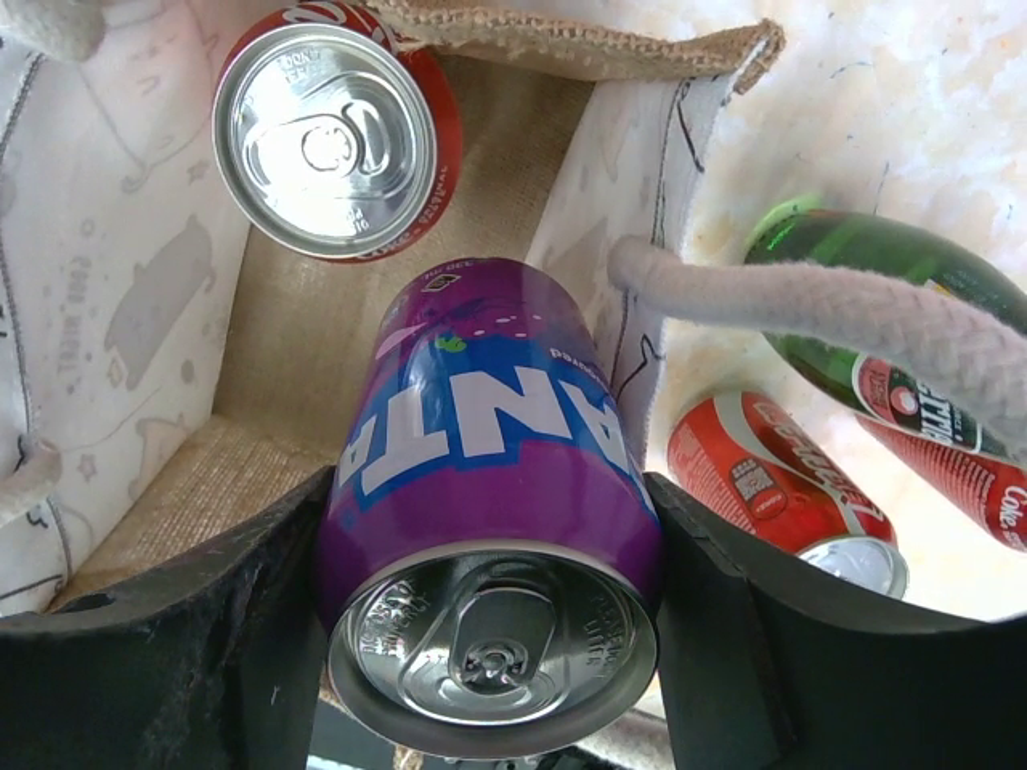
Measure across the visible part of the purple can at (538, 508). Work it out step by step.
Real size ≈ 5.4 cm
Edge pixels: (329, 508), (652, 508)
Size in pixels = 652 − 329 = 323 px
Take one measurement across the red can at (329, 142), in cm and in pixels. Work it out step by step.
Real size ≈ 5.5 cm
Edge pixels: (267, 233), (394, 48)
Size in pixels = √((394 − 267)² + (233 − 48)²) = 224 px
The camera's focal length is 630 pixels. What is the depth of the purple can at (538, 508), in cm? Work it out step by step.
Depth = focal length × real size / size in pixels = 630 × 5.4 / 323 = 10.5 cm
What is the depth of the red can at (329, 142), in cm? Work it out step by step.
Depth = focal length × real size / size in pixels = 630 × 5.5 / 224 = 15.5 cm
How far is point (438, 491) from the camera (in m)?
0.09
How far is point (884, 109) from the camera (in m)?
0.27
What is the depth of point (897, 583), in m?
0.23
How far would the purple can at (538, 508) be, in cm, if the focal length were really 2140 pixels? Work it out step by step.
Depth = focal length × real size / size in pixels = 2140 × 5.4 / 323 = 35.8 cm
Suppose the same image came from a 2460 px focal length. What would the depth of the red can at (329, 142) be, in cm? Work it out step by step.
Depth = focal length × real size / size in pixels = 2460 × 5.5 / 224 = 60.4 cm
